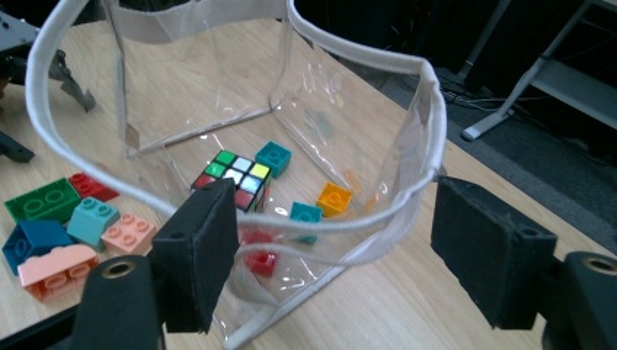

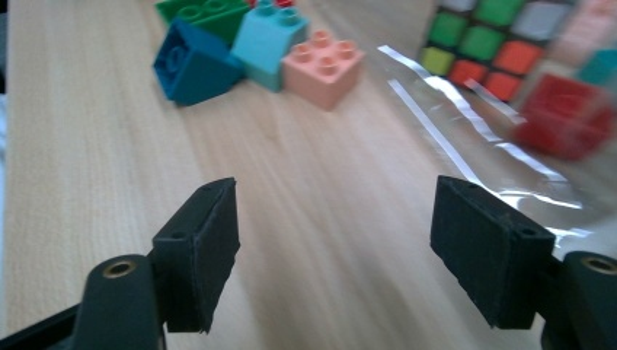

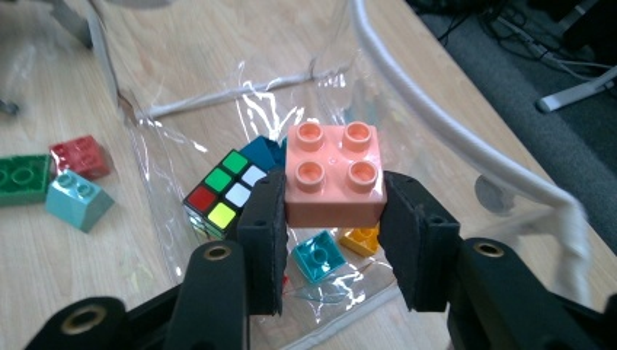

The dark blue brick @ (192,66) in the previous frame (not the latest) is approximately 4.3 centimeters in width.
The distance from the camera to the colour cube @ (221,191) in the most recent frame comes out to 22.5 centimeters.
